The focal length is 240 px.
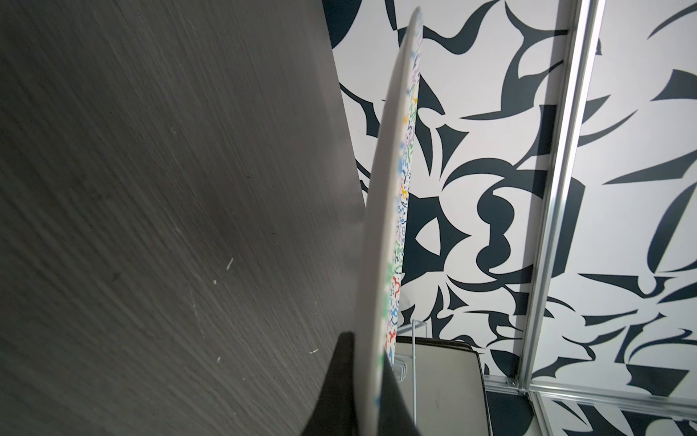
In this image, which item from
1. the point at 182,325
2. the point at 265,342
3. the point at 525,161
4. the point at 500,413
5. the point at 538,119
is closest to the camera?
the point at 182,325

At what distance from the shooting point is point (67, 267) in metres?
0.114

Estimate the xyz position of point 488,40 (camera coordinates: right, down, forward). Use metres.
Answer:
(0.224, -0.267, 0.416)

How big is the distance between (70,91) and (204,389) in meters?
0.185

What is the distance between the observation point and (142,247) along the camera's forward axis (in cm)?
14.3

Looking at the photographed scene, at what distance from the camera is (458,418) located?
419 mm

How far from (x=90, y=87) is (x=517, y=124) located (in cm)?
57.2

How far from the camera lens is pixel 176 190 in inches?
6.40

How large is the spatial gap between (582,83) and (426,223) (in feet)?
1.228

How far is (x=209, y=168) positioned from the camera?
0.611 feet

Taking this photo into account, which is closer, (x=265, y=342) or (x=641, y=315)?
(x=265, y=342)

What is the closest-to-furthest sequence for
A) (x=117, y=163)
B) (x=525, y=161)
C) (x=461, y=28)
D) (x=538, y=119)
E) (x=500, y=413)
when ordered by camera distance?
(x=117, y=163)
(x=461, y=28)
(x=538, y=119)
(x=525, y=161)
(x=500, y=413)

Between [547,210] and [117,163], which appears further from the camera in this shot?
[547,210]

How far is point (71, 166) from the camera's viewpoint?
0.117 metres

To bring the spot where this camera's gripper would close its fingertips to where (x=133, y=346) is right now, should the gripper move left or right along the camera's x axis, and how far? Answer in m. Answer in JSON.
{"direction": "left", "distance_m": 0.125}

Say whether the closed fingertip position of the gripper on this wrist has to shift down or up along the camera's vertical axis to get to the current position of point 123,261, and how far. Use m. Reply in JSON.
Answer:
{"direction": "up", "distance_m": 0.024}

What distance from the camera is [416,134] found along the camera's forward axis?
521mm

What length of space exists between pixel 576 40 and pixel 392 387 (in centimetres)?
52.6

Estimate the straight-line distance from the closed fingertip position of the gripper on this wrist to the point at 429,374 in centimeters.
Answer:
47.0

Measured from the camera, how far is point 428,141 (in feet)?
1.716

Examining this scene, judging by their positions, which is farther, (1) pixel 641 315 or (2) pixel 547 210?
(1) pixel 641 315

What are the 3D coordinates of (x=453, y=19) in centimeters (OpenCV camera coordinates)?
(16.2, -29.9, 41.1)

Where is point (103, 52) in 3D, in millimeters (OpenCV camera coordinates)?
(-136, -78, 130)

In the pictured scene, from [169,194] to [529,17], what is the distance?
537 millimetres

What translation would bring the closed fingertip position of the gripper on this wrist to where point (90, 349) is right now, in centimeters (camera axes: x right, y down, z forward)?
(-13.0, 1.4, 2.6)

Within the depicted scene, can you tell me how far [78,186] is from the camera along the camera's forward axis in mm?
119

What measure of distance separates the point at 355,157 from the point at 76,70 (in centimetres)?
47.4
